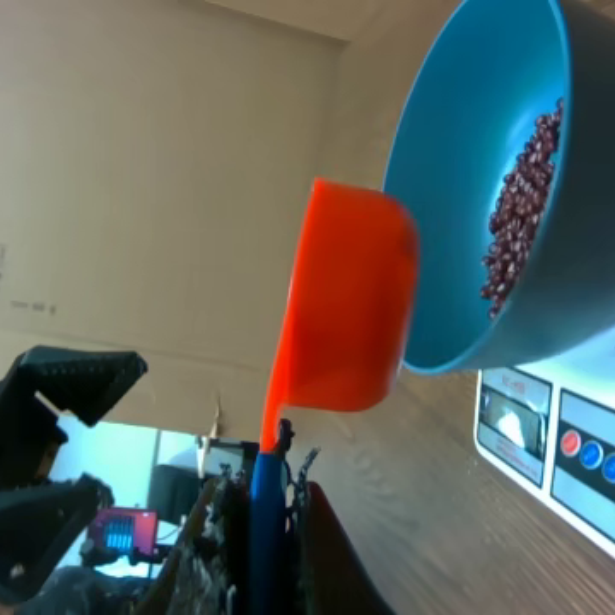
The remaining forward travel before the fingers are even with the blue bowl at (523,52) is 9 inches.
The approach depth from the fingertips to the scale at (600,426) is about 5 inches.
Counting only the direction the gripper points, the scoop at (357,257) is ahead of the jaw tips by 2 inches.
The scoop at (357,257) is positioned to the gripper's right.
The lateral move that lines the hand up with the blue bowl at (523,52) is 4 inches to the right.
